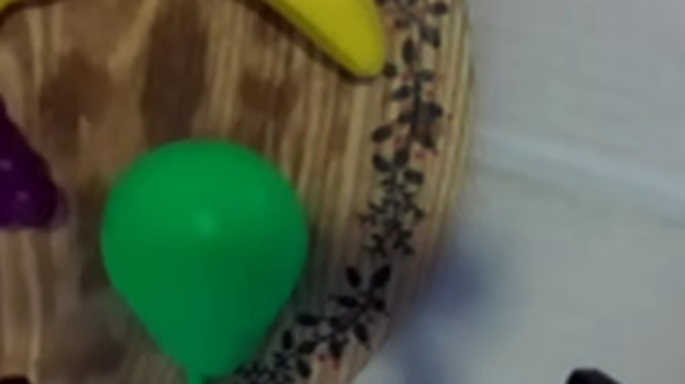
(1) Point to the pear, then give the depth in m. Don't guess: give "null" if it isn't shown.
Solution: (205, 252), 0.256 m
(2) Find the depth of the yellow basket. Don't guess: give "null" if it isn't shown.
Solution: null
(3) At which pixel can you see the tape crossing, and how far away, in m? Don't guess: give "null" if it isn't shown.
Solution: null
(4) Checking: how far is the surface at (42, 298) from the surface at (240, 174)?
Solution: ~0.113 m
